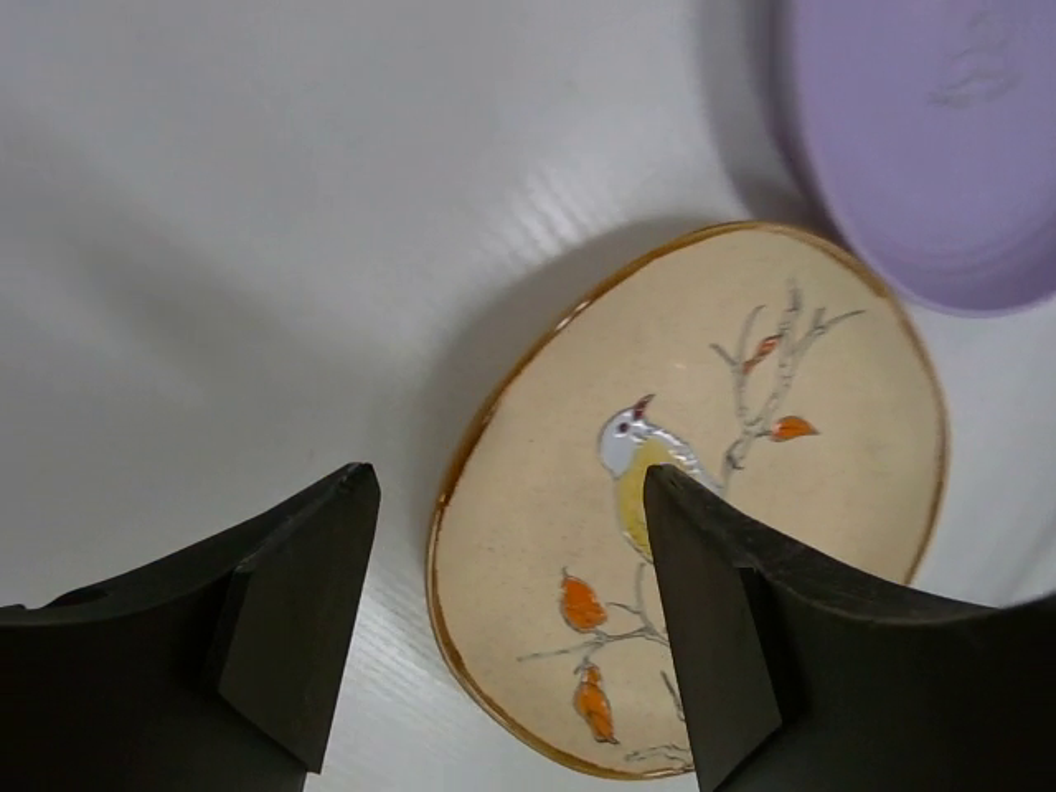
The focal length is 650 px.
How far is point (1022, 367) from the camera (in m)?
0.28
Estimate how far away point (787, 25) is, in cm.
20.4
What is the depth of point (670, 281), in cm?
20.0
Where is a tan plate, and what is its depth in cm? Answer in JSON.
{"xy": [746, 358], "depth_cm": 22.6}
